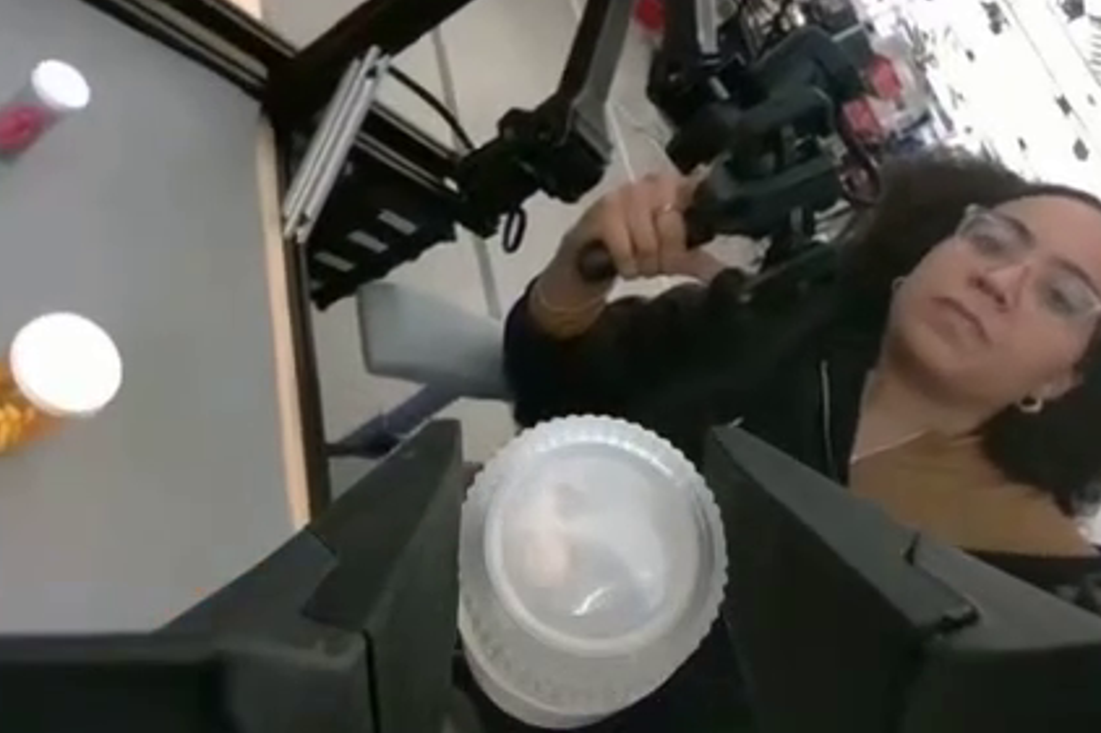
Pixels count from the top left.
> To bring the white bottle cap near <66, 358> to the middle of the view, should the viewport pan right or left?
left
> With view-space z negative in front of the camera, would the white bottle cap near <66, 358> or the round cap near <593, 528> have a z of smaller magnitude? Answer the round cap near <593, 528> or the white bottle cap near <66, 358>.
the round cap
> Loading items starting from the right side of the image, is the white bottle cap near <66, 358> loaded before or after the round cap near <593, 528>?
after
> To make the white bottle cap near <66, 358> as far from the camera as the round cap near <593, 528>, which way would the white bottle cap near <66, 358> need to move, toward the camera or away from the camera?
toward the camera
